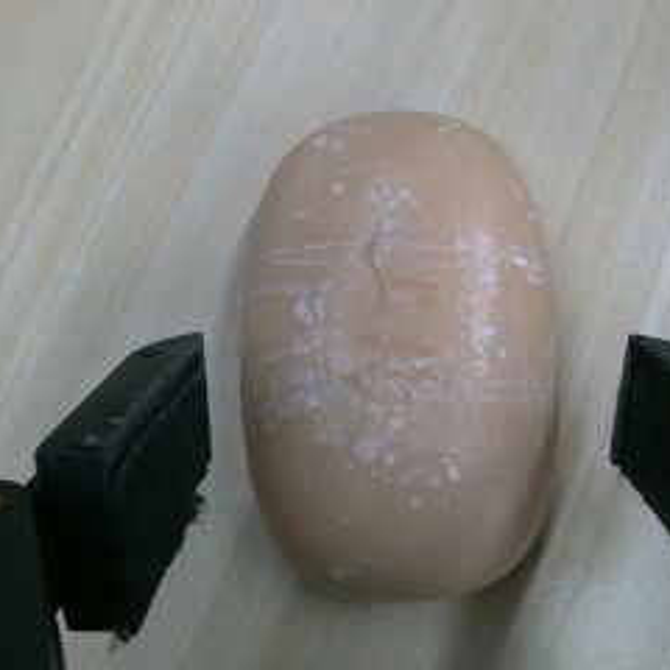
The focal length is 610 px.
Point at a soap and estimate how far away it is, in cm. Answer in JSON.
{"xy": [400, 347], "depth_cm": 10.3}
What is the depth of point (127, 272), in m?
0.137
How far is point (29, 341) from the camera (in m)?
0.135
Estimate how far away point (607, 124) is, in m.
0.136
